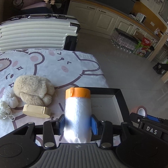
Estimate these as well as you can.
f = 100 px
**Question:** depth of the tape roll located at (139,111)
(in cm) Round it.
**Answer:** about 19 centimetres

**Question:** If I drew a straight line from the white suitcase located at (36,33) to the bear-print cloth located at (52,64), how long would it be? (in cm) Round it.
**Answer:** about 20 centimetres

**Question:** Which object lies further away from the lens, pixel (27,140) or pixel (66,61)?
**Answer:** pixel (66,61)

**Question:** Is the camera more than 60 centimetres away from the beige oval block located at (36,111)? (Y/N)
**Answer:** N

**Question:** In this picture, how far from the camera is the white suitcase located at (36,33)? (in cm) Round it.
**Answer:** about 42 centimetres

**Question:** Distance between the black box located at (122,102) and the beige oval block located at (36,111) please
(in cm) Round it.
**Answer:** about 31 centimetres

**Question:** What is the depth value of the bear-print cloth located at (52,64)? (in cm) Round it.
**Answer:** about 45 centimetres

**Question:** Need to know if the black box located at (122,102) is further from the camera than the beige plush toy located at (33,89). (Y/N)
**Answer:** Y

